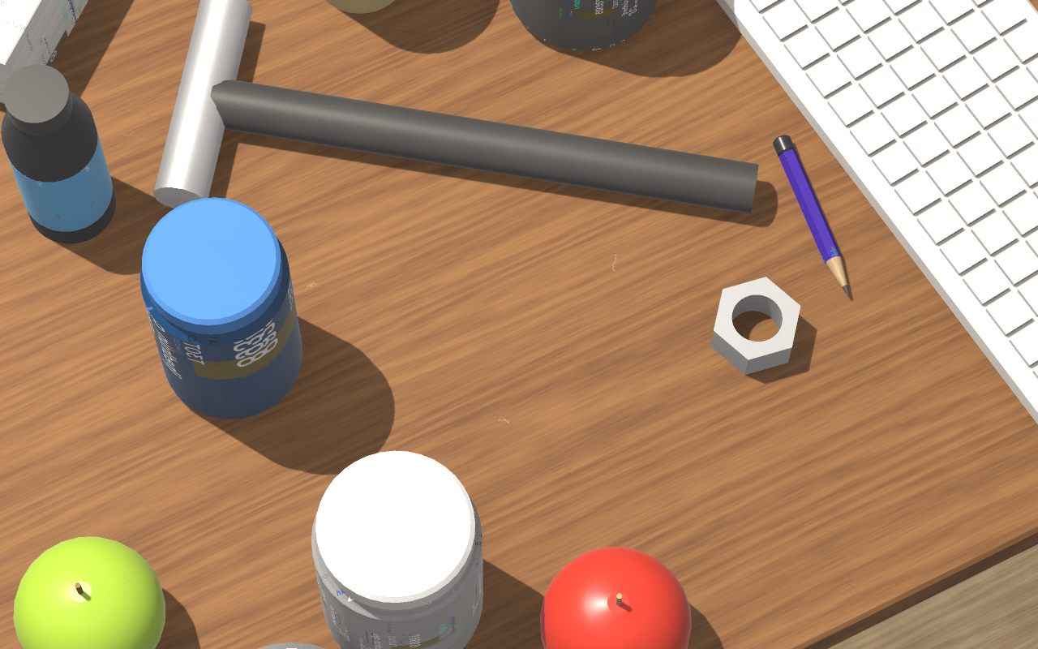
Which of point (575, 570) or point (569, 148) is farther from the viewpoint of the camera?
point (569, 148)

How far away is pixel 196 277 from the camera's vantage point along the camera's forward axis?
1290 mm

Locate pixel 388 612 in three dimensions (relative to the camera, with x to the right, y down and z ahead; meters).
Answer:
(-0.057, 0.125, 1.256)

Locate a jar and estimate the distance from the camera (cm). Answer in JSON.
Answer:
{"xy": [221, 307], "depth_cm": 128.4}

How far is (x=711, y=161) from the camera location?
55.95 inches

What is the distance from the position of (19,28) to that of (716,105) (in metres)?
0.348

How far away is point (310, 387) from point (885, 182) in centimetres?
30.0

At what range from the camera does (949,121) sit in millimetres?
1438

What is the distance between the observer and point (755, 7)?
4.799ft

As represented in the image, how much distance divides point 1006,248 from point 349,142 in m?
0.327

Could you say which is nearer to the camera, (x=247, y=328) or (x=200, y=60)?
(x=247, y=328)

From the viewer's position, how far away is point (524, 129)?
142.7cm

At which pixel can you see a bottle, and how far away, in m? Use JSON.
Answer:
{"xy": [56, 156], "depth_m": 1.343}

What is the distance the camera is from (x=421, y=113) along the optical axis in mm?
1430

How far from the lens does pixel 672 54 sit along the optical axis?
146.9 cm

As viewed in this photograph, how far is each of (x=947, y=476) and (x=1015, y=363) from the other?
0.211ft

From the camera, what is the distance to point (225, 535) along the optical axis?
4.500ft

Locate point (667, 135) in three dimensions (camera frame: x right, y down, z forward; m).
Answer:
(0.075, -0.095, 1.452)
